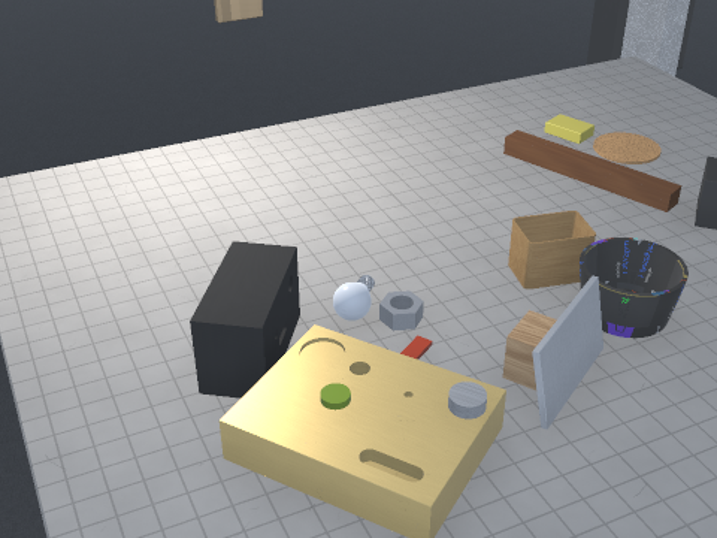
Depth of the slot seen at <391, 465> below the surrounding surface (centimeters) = 1.3
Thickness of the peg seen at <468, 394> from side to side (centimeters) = 3.2
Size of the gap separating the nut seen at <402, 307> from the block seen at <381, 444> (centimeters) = 7.6
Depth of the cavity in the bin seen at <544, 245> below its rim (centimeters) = 5.6
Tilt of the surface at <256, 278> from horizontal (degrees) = 0
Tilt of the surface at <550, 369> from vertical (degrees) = 12
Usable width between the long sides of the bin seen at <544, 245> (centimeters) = 5.1
